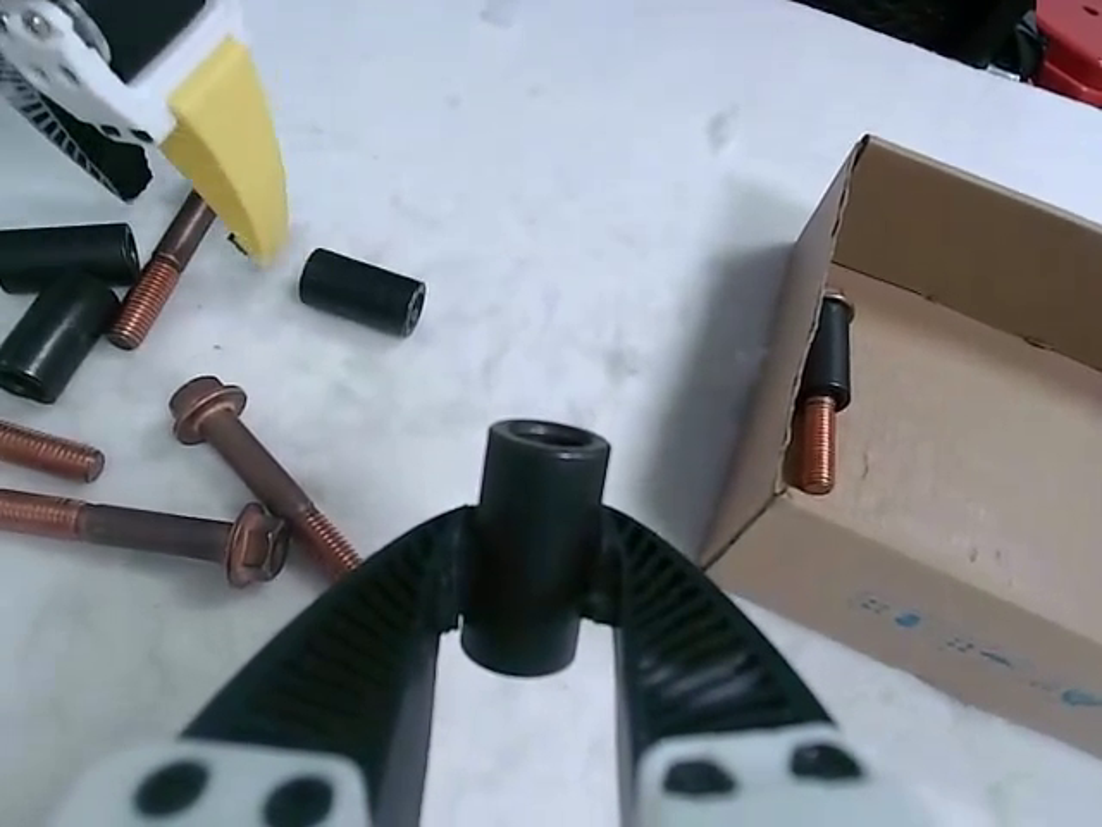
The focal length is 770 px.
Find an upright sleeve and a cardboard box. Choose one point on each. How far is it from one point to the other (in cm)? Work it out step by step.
Upright sleeve: at (543, 474), depth ≈ 11.2 cm
Cardboard box: at (913, 603), depth ≈ 18.3 cm
Difference in the image plane ≈ 9.2 cm
Depth difference = 18.3 - 11.2 = 7.1 cm
Total distance = sqrt(difference in the image plane^2 + depth difference^2) = sqrt(9.2^2 + 7.1^2) = 11.6 cm
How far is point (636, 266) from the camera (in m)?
0.268
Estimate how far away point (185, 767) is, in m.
0.075
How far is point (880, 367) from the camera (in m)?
0.261
